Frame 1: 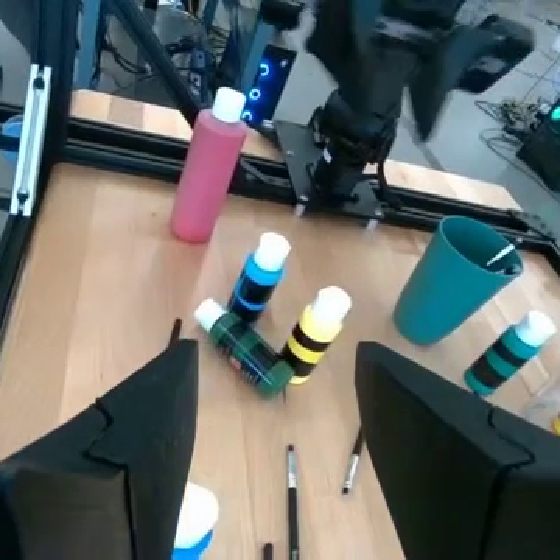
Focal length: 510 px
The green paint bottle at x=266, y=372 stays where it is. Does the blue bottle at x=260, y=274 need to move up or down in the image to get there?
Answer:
Down
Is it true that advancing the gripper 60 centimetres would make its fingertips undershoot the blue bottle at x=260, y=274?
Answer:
No
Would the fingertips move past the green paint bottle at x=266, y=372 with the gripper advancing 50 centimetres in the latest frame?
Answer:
Yes
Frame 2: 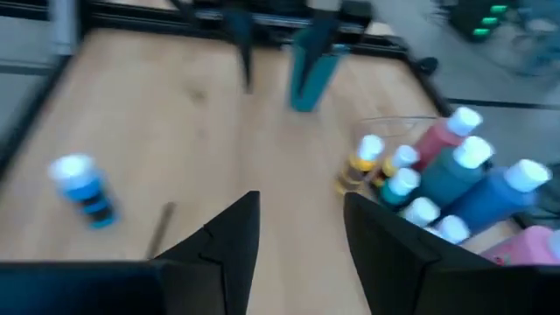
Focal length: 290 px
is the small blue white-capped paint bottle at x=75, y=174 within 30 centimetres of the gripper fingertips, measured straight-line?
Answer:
Yes
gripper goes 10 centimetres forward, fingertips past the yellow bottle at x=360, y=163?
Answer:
No
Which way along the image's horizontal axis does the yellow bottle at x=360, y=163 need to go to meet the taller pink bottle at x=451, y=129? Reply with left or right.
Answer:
Right
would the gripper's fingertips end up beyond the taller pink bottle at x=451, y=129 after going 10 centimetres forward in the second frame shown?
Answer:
No
